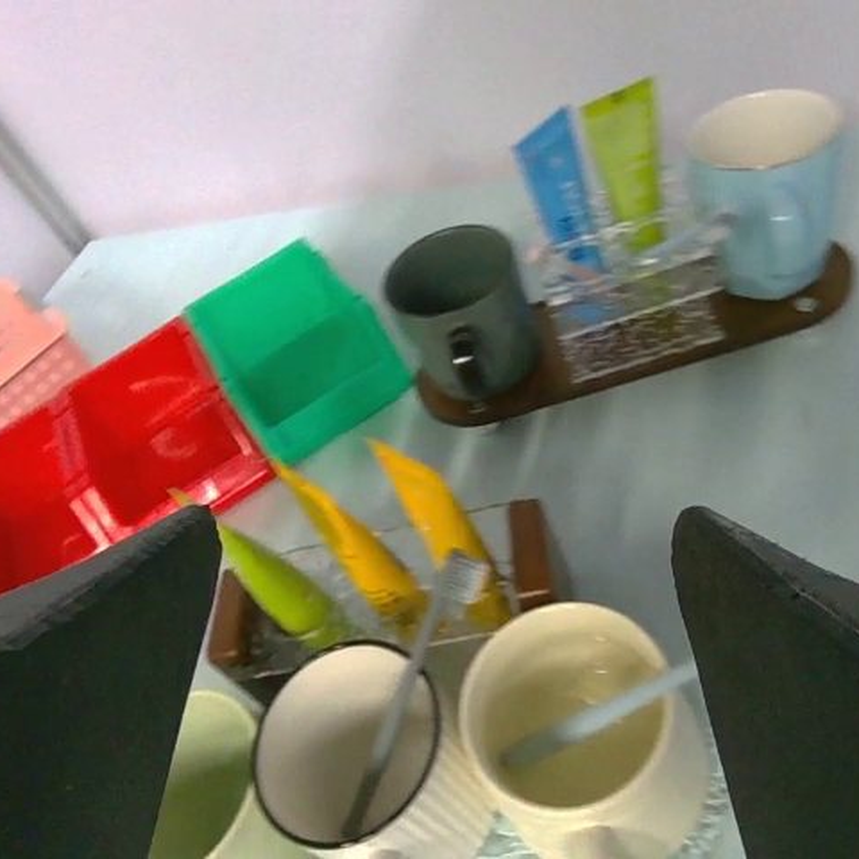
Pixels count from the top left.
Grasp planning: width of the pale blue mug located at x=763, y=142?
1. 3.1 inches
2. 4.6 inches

1

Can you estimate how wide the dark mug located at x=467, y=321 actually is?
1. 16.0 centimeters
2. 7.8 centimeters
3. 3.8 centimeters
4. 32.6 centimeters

2

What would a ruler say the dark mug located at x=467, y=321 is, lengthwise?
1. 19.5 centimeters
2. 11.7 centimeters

2

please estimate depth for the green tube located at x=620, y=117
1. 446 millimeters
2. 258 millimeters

1

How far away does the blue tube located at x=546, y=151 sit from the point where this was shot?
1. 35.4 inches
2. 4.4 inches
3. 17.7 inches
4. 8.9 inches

3

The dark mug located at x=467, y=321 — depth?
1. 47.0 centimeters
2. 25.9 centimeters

1

